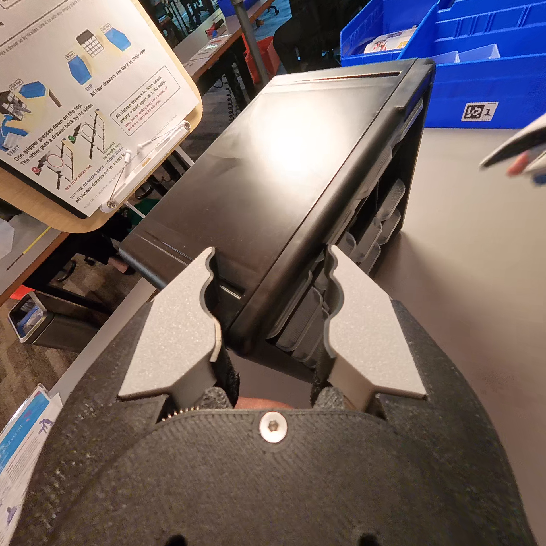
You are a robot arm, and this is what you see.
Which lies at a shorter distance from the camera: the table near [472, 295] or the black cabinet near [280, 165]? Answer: the black cabinet
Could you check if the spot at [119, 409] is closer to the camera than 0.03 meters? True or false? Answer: false
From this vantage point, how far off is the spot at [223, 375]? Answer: 0.077 meters
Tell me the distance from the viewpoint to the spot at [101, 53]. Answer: 0.319 meters
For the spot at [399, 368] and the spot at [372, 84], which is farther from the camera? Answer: the spot at [372, 84]
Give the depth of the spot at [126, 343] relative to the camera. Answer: 0.074 meters
